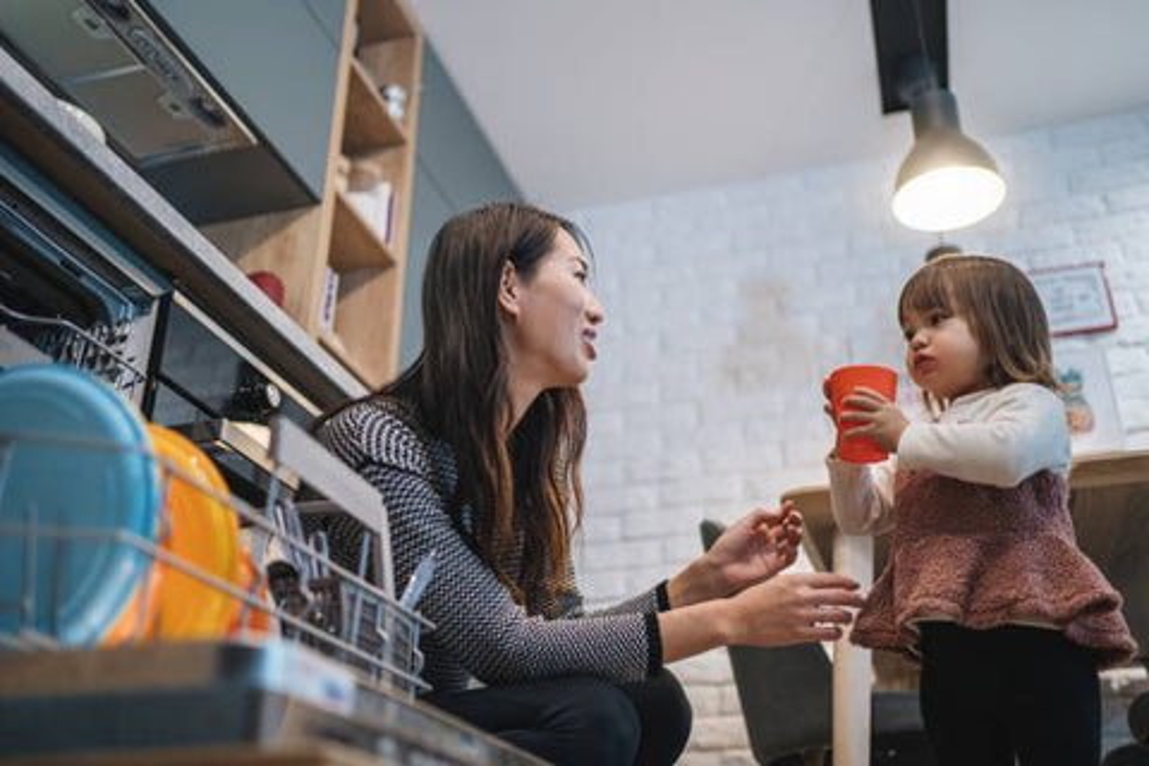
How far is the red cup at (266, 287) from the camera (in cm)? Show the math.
Edge pixels: (248, 273), (283, 306)
True size ≈ 10.9 cm
Size in pixels = √((283 − 248)² + (306 − 273)²) = 48 px
Focal length ≈ 1080 px
Distance = focal length × true size ÷ size in pixels = 1080 × 10.9 ÷ 48 = 245.2 cm
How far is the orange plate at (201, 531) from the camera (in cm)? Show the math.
Edge pixels: (173, 430), (181, 640)
True size ≈ 15.0 cm
Size in pixels = √((181 − 173)² + (640 − 430)²) = 210 px
Distance = focal length × true size ÷ size in pixels = 1080 × 15.0 ÷ 210 = 77.1 cm
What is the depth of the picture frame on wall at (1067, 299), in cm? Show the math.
Edge pixels: (1028, 270), (1117, 328)
True size ≈ 34.1 cm
Size in pixels = √((1117 − 1028)² + (328 − 270)²) = 106 px
Distance = focal length × true size ÷ size in pixels = 1080 × 34.1 ÷ 106 = 347.4 cm
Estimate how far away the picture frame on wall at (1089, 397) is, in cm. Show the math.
Edge pixels: (1075, 341), (1101, 452)
True size ≈ 35.5 cm
Size in pixels = √((1101 − 1075)² + (452 − 341)²) = 114 px
Distance = focal length × true size ÷ size in pixels = 1080 × 35.5 ÷ 114 = 336.3 cm
